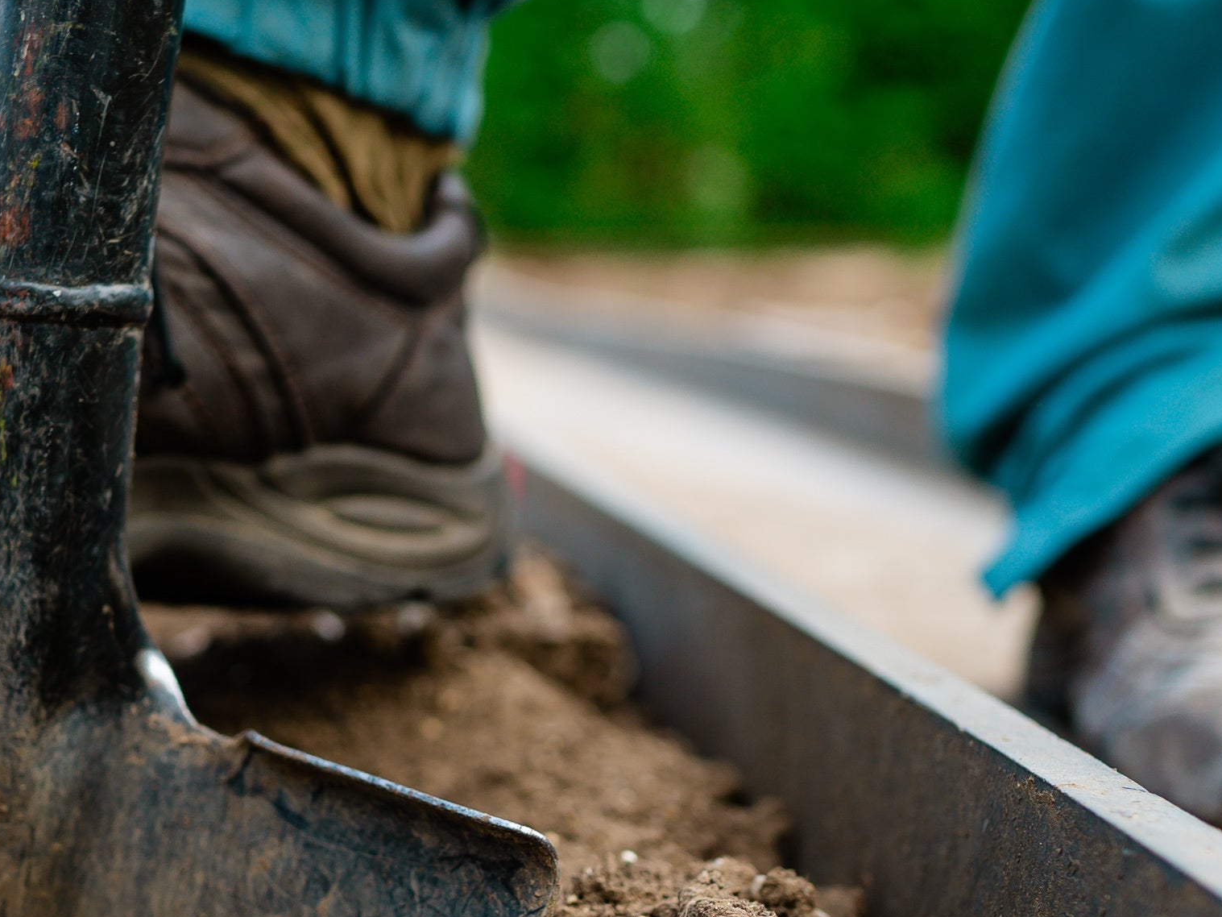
Q1. Give me the depth of the khaki sock at x=330, y=134. I need it in inches. Tell me briefly.
A1. Looks like 23.5 inches.

